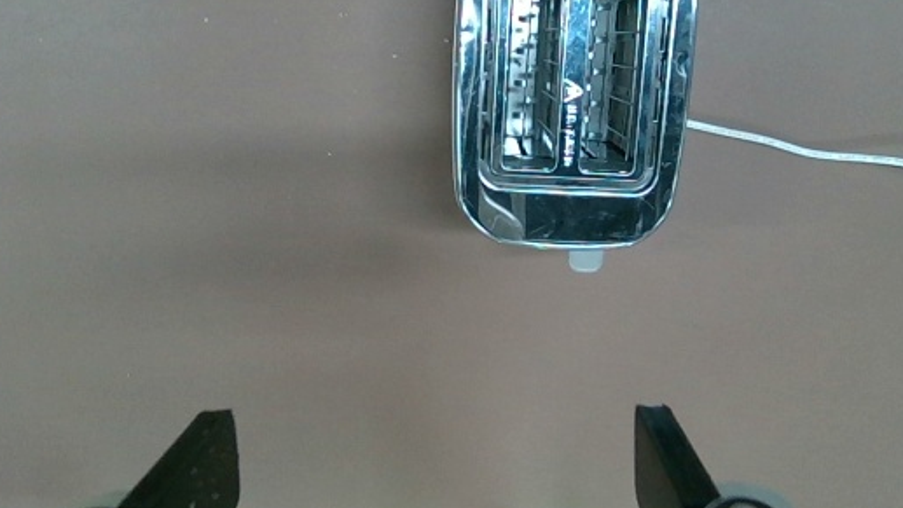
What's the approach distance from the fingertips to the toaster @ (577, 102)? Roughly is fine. 0.29 m
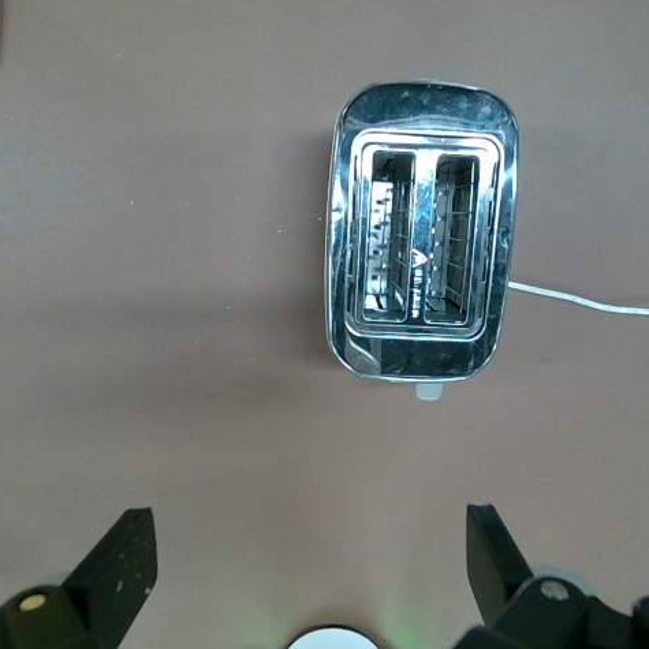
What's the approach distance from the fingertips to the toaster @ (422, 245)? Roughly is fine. 0.29 m
